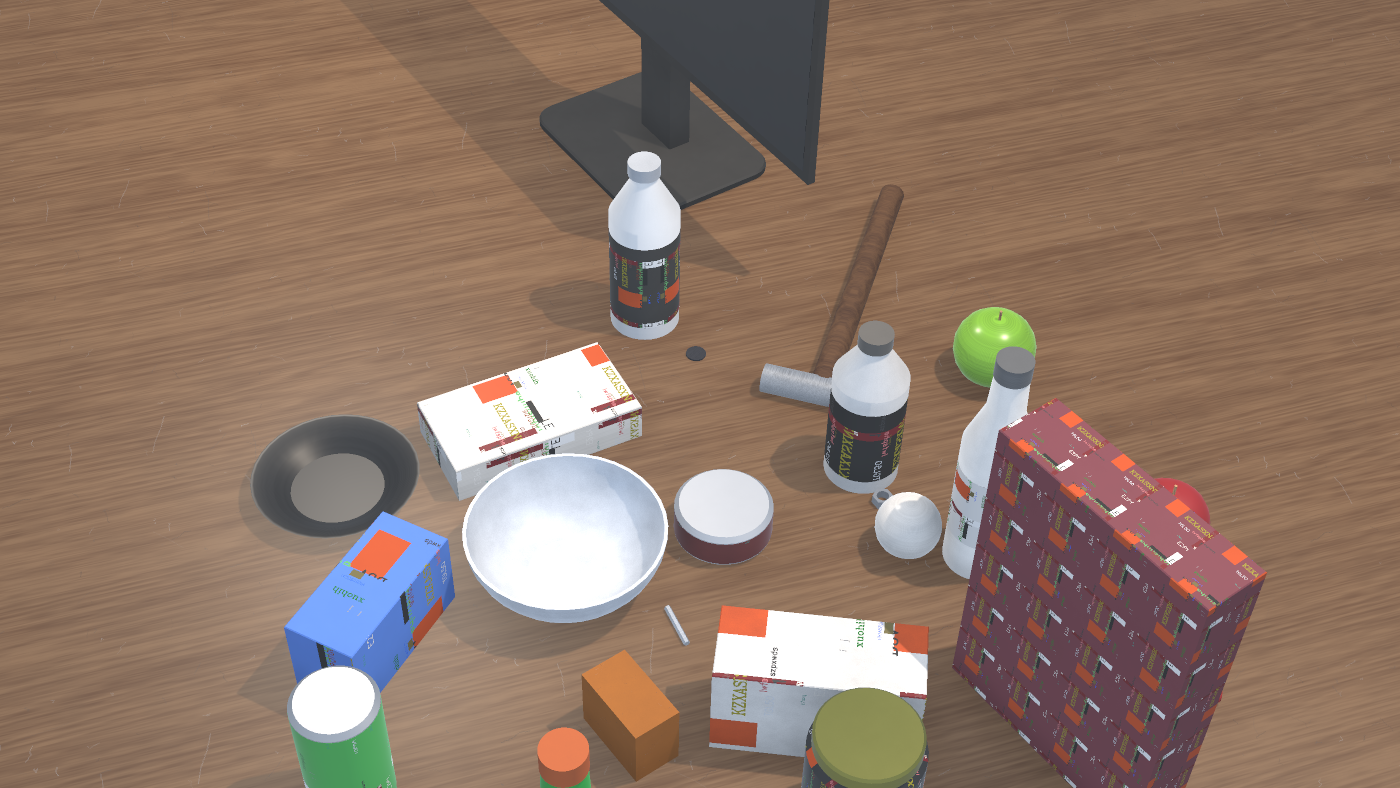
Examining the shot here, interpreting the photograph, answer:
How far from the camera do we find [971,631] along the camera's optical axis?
1410mm

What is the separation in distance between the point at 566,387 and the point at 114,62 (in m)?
0.768

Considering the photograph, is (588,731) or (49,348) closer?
(588,731)

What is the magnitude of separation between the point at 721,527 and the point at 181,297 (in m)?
0.611

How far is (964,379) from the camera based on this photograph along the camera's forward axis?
169.6cm

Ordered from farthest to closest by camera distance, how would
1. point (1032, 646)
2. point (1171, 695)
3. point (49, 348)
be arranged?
point (49, 348)
point (1032, 646)
point (1171, 695)

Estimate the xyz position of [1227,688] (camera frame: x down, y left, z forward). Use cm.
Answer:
(23.7, -42.4, 145.1)

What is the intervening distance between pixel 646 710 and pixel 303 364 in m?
0.543

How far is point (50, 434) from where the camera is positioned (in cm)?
162.4

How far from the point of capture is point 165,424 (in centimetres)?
163.6

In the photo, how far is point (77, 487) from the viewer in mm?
1580

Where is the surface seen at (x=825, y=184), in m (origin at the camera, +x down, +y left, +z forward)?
(-0.220, -0.132, 1.899)

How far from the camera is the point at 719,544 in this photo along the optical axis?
59.39 inches

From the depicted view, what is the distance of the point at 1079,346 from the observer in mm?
1731

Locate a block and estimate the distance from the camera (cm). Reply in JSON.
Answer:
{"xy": [630, 715], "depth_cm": 135.3}

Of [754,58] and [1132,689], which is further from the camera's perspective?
[754,58]

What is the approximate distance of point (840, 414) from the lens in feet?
5.047

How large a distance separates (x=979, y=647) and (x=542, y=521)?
390mm

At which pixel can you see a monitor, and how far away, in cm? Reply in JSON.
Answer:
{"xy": [732, 68], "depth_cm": 171.9}
